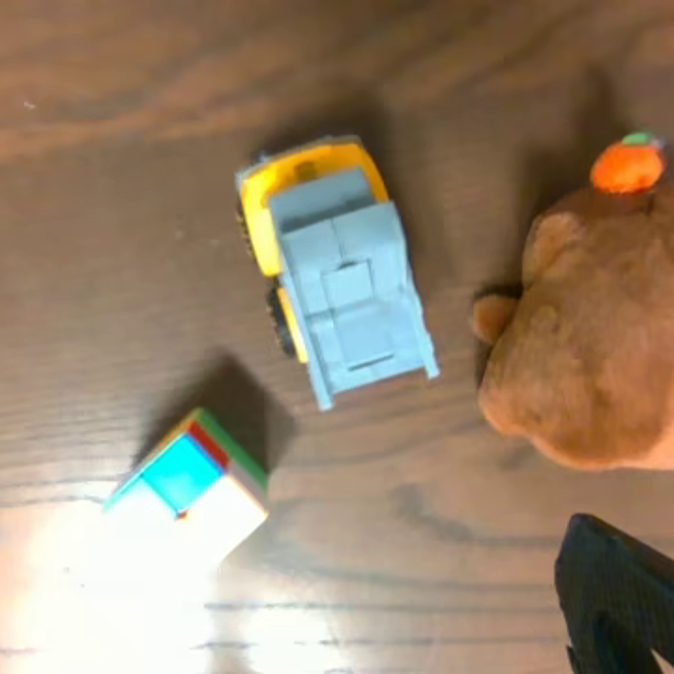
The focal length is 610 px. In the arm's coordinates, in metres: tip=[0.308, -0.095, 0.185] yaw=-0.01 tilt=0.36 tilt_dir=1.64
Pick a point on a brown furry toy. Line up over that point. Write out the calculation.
Brown furry toy: at (615, 358)
Where the gripper would land: (271, 379)
Offset right in the image ≈ 0.119 m
Offset up in the image ≈ 0.020 m
Image right, in the arm's axes = (cos(yaw), sin(yaw)) = (cos(-0.01), sin(-0.01)) = (1.000, -0.010)
Image up, in the arm's axes = (-sin(yaw), cos(yaw)) = (0.010, 1.000)
Move = offset right × image right + offset up × image up = 0.119 × (1.000, -0.010) + 0.020 × (0.010, 1.000) = (0.119, 0.019) m
New position = tip + move = (0.308, -0.095) + (0.119, 0.019) = (0.427, -0.076) m
Distance to move = √(0.119² + 0.019²) = 0.121 m
Lined up already (within 0.02 m)? 0.121 ≥ 0.02, so no
